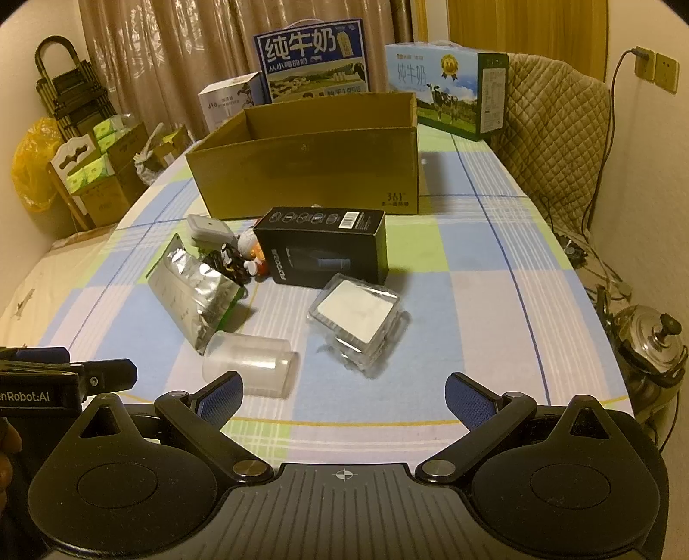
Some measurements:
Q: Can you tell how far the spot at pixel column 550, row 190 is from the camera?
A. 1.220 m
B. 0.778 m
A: B
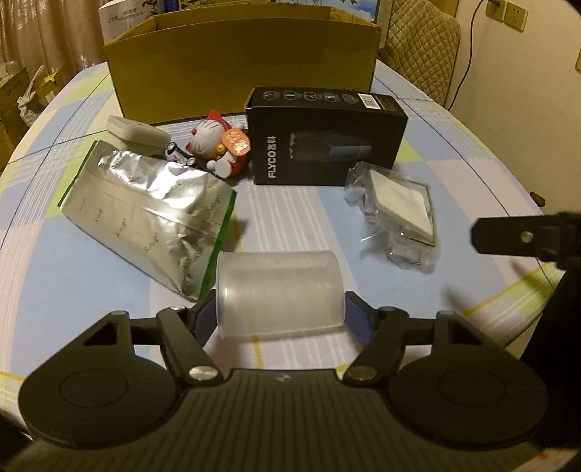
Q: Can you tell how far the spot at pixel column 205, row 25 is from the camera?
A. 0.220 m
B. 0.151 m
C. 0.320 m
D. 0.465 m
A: A
